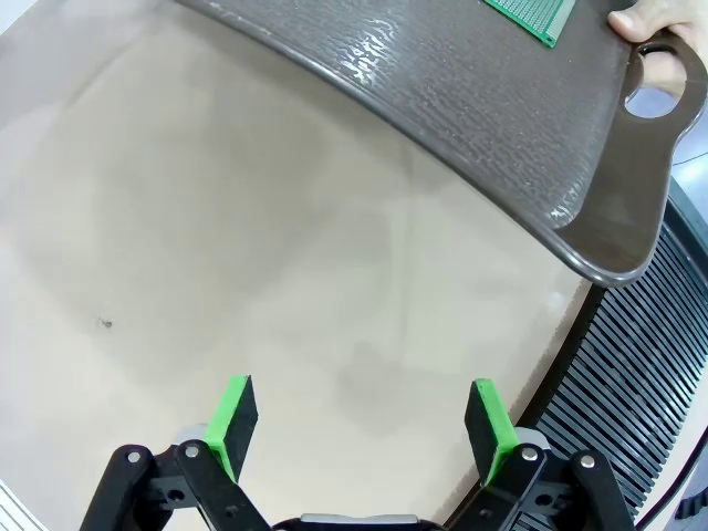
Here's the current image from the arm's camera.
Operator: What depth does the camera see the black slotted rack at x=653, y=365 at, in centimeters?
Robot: Around 28cm.
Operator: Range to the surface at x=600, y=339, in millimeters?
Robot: The depth is 274mm.
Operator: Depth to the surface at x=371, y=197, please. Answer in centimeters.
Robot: I'd say 28cm.
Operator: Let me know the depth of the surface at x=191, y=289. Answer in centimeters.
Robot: About 25cm from the camera.
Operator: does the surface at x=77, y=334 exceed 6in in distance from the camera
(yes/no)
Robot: yes
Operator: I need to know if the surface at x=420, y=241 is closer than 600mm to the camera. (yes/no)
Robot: yes
